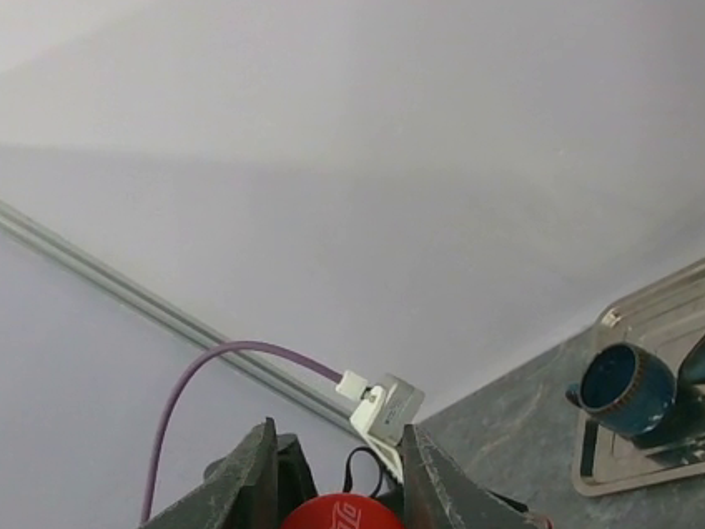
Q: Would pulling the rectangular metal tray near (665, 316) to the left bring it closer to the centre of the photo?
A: Yes
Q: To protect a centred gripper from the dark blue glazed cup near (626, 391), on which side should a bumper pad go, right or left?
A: Right
